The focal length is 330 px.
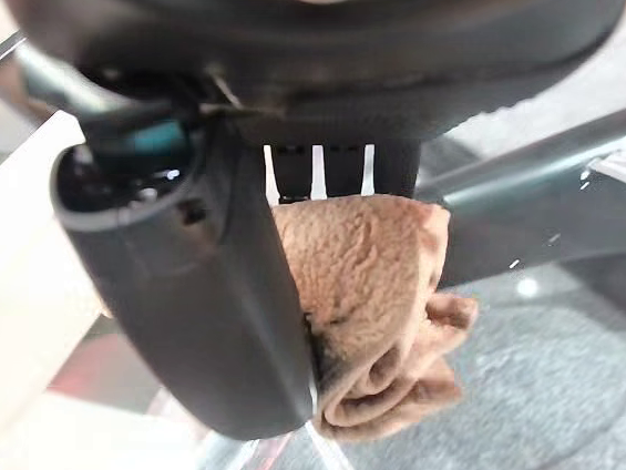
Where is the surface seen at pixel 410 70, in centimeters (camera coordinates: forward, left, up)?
(4.9, -1.4, 2.4)

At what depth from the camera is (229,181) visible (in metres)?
0.055

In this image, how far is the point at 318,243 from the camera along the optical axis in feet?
0.299

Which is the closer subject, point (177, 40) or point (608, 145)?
point (177, 40)

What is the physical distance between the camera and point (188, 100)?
52mm

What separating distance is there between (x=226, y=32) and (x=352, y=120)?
0.082 feet

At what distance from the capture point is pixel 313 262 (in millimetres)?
89

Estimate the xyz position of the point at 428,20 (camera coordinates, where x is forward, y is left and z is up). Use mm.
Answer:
(43, -15, 28)

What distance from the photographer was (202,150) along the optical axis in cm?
5.2

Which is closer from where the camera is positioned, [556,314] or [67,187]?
[67,187]

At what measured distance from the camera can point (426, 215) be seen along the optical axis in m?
0.086

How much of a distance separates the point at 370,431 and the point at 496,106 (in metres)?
0.097

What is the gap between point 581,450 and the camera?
334 mm

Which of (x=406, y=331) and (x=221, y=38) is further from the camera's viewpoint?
(x=406, y=331)

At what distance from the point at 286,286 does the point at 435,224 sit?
0.044 meters

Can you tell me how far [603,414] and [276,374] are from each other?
441 millimetres

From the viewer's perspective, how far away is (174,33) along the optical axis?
0.143 feet

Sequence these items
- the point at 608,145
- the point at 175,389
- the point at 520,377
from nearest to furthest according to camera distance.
the point at 175,389 < the point at 608,145 < the point at 520,377

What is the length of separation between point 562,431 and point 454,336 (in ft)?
1.216

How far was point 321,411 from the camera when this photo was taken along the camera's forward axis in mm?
89

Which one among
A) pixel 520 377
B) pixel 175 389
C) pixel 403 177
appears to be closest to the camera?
pixel 175 389

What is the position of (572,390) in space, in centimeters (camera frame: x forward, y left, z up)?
(36.3, -28.6, -17.2)

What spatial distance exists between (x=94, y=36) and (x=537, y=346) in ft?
1.613
